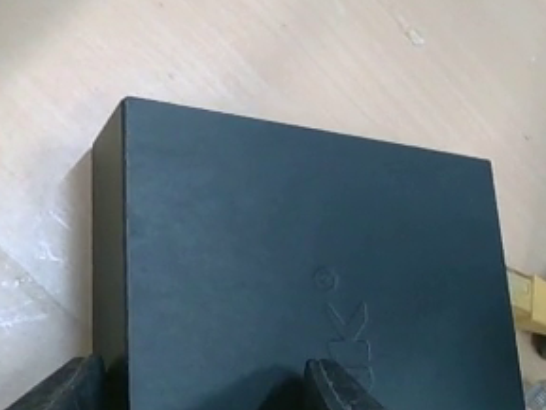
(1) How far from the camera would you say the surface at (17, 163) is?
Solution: 16.0 centimetres.
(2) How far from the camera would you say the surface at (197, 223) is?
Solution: 14.8 centimetres.
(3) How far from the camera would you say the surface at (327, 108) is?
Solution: 20.8 centimetres.
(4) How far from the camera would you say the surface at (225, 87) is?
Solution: 19.4 centimetres.
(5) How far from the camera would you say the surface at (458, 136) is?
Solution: 22.9 centimetres.
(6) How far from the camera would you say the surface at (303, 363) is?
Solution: 14.7 centimetres.
